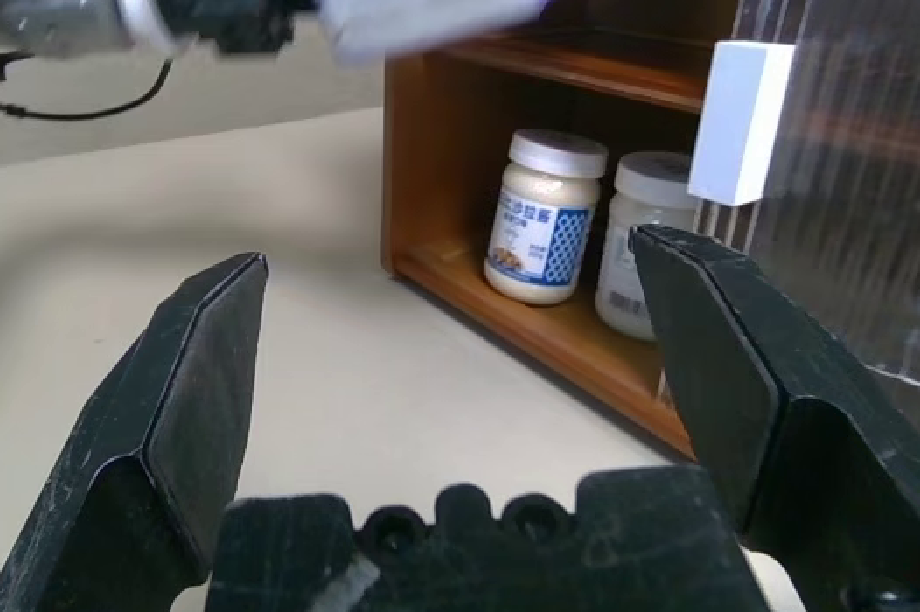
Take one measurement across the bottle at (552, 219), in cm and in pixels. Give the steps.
Real span: about 5.0 cm
Edge pixels: (499, 207), (587, 227)
Apparent span = sqrt((587 - 499)^2 + (227 - 207)^2) = 90 px
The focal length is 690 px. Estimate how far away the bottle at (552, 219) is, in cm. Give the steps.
Depth = focal length * real span / apparent span = 690 * 5.0 / 90 = 38.3 cm
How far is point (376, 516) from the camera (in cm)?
6.2
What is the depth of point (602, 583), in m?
0.054
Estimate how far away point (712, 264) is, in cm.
8.6
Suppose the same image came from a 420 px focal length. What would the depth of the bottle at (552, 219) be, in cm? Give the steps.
Depth = focal length * real span / apparent span = 420 * 5.0 / 90 = 23.3 cm
